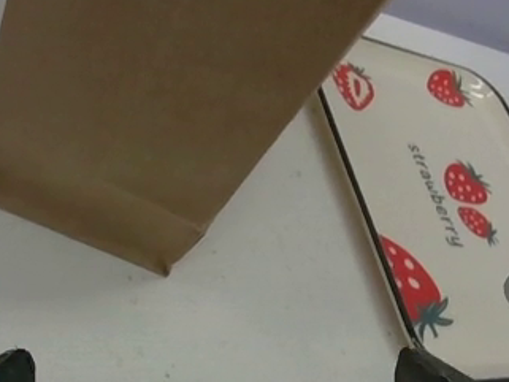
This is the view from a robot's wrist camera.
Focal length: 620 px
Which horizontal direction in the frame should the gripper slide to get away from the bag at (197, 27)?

Right.

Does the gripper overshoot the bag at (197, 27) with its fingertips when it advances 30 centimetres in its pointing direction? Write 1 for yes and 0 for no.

1

